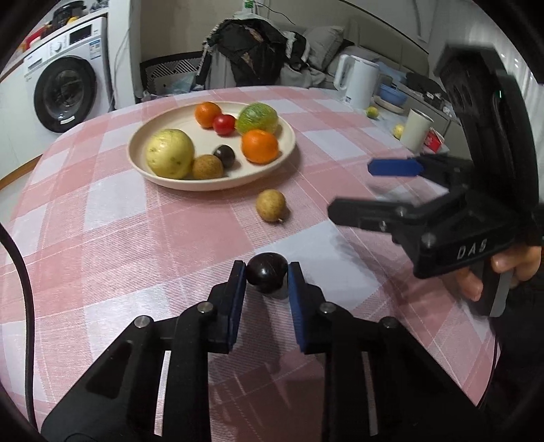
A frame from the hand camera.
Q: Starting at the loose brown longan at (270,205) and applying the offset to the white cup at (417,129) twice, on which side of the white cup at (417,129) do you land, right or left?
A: Right.
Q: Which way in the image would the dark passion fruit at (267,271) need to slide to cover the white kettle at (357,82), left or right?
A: Right.
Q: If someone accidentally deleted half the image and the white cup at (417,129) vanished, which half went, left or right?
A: Right.
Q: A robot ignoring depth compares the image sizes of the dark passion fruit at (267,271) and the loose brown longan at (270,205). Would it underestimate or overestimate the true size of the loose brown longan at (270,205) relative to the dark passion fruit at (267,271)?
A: Underestimate.
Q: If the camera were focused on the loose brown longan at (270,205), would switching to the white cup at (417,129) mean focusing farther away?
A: Yes.
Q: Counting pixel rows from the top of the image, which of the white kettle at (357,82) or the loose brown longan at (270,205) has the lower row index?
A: The white kettle.
